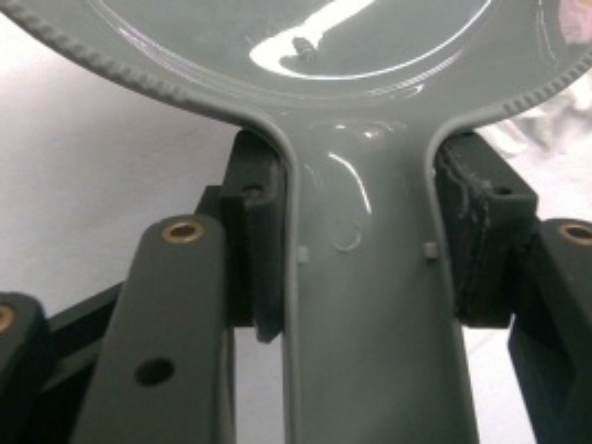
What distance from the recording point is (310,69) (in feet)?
0.367

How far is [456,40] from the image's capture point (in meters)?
0.118

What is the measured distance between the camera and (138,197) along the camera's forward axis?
189 mm

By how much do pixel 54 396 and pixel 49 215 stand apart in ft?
0.432

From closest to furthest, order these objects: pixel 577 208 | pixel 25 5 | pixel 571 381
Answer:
pixel 571 381 < pixel 25 5 < pixel 577 208

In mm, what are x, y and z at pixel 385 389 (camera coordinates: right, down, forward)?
(16, 29, 83)

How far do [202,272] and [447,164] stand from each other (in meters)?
0.052

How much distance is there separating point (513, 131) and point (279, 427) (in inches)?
7.26

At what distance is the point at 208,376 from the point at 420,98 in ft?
0.268

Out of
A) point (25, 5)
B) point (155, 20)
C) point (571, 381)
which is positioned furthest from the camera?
point (155, 20)

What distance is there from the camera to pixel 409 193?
0.313 feet

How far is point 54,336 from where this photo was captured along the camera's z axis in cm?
7.1

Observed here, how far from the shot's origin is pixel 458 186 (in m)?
0.087

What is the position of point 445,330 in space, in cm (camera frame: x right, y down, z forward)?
(2.7, 1.9, 8.6)

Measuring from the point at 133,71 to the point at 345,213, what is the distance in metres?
0.048

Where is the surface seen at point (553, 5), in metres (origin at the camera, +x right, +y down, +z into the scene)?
(0.070, -0.059, 0.123)

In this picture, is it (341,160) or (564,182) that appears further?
(564,182)

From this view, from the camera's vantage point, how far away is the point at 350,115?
10.5 centimetres

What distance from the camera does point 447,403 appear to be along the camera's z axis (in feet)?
0.267

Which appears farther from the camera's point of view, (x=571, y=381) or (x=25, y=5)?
(x=25, y=5)

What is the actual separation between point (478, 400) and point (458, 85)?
0.123m

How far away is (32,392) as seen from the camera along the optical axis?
6.0 centimetres

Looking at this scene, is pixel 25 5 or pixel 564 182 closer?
pixel 25 5
